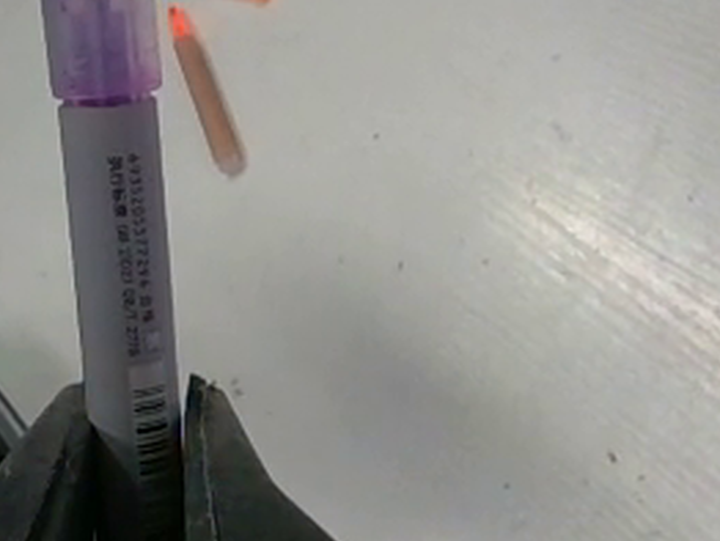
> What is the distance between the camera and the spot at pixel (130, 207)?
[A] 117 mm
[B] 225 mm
A
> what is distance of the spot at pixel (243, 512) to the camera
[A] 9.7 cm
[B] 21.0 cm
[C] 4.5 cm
A
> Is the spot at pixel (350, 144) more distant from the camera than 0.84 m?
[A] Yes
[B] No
B
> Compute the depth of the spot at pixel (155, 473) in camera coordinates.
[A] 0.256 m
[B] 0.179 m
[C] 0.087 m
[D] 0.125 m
D
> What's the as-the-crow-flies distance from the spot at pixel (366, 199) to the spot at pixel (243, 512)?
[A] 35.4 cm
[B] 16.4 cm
A
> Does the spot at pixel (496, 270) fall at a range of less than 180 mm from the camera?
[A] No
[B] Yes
A
